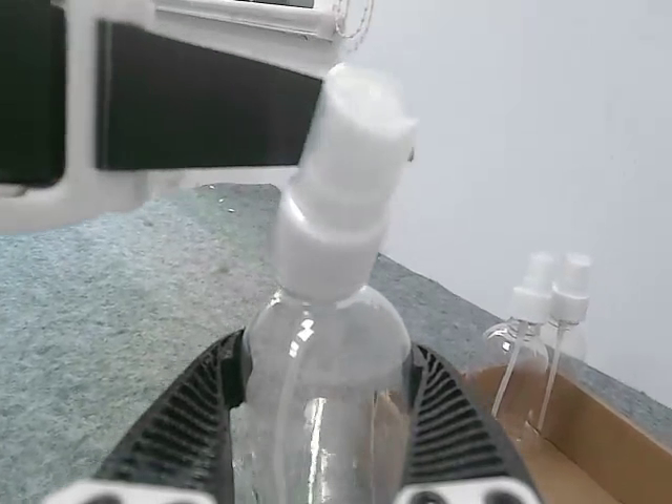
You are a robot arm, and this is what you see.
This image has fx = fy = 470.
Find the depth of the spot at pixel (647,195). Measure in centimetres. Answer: 43.7 centimetres
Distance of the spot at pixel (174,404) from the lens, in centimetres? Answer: 9.7 centimetres
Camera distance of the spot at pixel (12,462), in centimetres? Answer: 28.9 centimetres
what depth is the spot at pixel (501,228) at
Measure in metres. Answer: 0.548 metres
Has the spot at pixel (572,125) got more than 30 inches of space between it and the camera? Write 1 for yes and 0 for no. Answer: 0
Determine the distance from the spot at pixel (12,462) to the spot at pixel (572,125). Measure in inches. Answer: 21.2 inches
